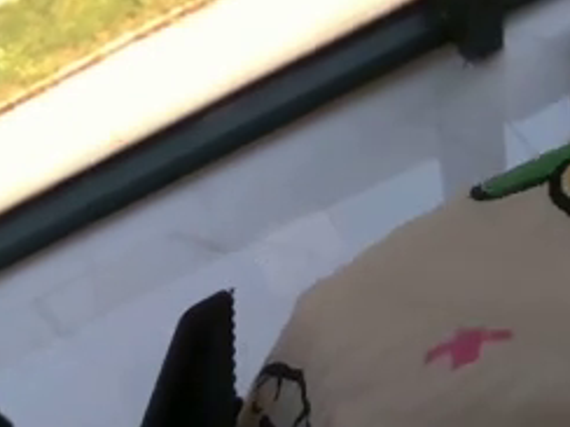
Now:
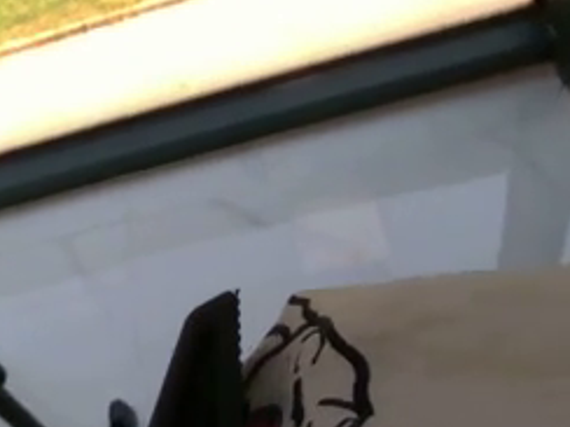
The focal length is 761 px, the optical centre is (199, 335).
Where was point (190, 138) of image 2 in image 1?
[134, 184]
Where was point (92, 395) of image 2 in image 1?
out of view
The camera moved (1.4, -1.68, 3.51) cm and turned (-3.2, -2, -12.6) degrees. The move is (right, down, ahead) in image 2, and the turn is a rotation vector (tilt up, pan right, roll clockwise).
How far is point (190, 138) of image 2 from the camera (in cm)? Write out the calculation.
Same point in image 1: (134, 184)
Lens distortion: small
With the camera's turn undone = (134, 184) rotated by (3.2, 2, 12.6) degrees = (199, 132)
Shift in x = 199 − 190 = 9 px, too small to triangulate
Depth by eye ≈ 102.9 cm
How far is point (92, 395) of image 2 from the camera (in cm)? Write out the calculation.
Same point in image 1: out of view, so can't triangulate
Depth by eye ≈ 91.8 cm
